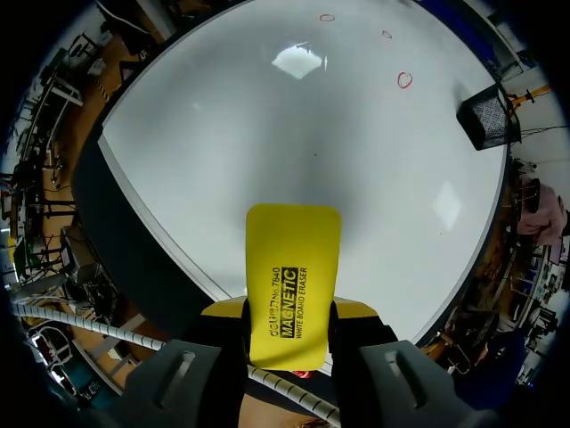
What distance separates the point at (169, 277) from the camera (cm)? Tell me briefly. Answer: Close to 17.1 centimeters.
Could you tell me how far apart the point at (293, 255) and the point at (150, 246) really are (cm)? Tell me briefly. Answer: Approximately 18.2 centimeters.
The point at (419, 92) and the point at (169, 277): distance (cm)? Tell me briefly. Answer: I get 39.4 centimeters.
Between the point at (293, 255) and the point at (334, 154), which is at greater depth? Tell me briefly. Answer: the point at (334, 154)
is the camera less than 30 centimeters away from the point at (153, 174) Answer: Yes
